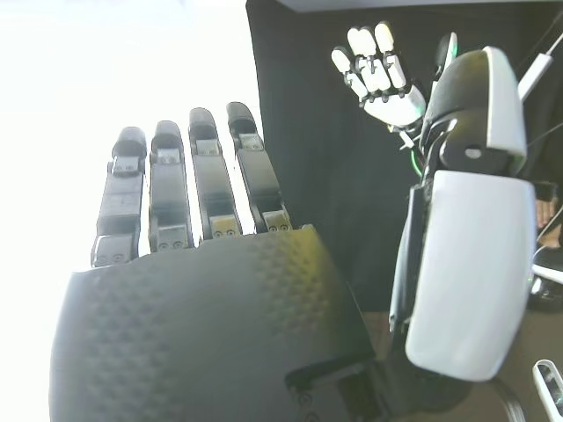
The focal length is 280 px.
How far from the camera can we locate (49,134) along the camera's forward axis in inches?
14.31

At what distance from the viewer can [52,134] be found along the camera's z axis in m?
0.36

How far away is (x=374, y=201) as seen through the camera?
74.7 cm
